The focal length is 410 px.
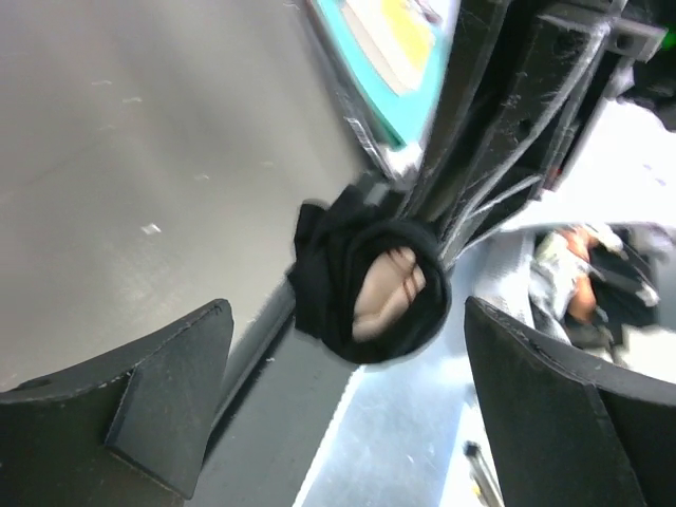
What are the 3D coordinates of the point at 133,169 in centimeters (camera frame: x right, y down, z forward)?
(-14.3, -5.8, 28.0)

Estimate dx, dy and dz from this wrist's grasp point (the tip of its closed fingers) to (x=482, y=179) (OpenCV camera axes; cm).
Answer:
(5.9, -5.2, 2.9)

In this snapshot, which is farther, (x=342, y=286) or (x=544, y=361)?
(x=342, y=286)

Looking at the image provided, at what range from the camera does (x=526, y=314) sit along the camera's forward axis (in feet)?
2.510

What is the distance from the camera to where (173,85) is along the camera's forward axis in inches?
12.12

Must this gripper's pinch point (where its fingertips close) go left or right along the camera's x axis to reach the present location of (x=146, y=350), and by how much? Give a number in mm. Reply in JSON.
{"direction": "left", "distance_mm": 47}

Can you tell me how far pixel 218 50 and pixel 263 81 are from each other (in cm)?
5.3

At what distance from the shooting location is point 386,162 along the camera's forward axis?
52.2cm

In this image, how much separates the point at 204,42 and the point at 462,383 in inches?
26.61

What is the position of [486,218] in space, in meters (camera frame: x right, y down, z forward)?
(0.074, -0.019, 0.214)

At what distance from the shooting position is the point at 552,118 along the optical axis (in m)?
0.176

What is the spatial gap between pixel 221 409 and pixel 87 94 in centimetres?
25.1

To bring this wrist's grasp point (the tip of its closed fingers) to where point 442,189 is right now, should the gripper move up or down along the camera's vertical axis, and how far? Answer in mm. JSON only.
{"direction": "up", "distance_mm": 49}

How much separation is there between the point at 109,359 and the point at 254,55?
35.6 centimetres

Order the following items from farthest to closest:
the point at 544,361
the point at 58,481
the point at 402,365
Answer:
the point at 402,365 > the point at 544,361 > the point at 58,481

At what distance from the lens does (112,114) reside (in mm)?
269

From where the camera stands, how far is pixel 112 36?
0.272 meters

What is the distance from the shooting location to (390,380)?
1.801 ft

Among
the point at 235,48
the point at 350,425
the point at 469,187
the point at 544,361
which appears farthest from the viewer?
the point at 350,425

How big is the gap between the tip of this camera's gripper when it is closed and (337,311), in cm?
0.4

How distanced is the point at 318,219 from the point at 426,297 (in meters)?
0.056

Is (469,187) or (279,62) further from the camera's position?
(279,62)

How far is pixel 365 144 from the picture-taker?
1.684 ft

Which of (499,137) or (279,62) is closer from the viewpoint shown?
(499,137)

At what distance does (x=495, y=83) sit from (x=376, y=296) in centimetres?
10.1

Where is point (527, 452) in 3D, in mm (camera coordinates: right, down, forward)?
(43, 46, 95)

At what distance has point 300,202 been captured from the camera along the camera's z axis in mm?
424
